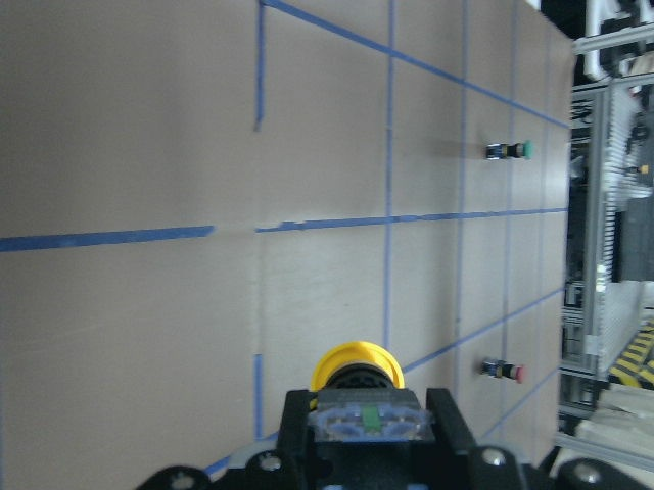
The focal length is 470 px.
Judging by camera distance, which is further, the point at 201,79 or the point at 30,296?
the point at 201,79

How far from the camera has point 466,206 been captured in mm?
893

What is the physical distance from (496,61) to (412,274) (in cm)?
49.5

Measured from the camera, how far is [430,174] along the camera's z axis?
799mm

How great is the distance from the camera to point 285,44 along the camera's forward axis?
1.839 ft

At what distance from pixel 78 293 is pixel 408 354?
52.5 cm

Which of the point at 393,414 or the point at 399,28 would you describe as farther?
the point at 399,28

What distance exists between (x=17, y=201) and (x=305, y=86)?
0.348 metres

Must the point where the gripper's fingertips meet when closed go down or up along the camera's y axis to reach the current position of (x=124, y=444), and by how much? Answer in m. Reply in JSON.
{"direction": "down", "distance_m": 0.128}

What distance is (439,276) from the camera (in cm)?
83.1

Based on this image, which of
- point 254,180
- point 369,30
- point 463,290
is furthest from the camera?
point 463,290

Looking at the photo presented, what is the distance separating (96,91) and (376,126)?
0.395 meters

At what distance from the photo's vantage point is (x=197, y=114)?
18.98 inches

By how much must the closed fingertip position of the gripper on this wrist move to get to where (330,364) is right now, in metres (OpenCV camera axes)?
(-0.012, -0.006, 0.046)

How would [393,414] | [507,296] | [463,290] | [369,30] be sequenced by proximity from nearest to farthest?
[393,414] → [369,30] → [463,290] → [507,296]

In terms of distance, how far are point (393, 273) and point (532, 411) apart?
0.683m

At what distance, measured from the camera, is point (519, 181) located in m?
1.058

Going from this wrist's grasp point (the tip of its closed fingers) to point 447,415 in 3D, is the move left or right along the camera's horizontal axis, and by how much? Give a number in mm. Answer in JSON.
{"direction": "right", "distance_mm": 22}

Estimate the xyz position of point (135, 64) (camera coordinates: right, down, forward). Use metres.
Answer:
(-0.177, -0.163, 0.427)

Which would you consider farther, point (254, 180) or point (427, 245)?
point (427, 245)

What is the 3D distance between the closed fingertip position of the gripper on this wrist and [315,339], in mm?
486

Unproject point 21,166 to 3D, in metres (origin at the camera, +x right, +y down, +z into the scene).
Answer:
(-0.238, -0.060, 0.362)

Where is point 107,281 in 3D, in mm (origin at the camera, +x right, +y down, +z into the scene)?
(-198, 33, 418)

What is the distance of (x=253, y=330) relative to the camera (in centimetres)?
56.0

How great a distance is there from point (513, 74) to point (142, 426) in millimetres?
969

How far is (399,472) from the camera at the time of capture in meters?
0.126

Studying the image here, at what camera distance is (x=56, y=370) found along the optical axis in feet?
1.276
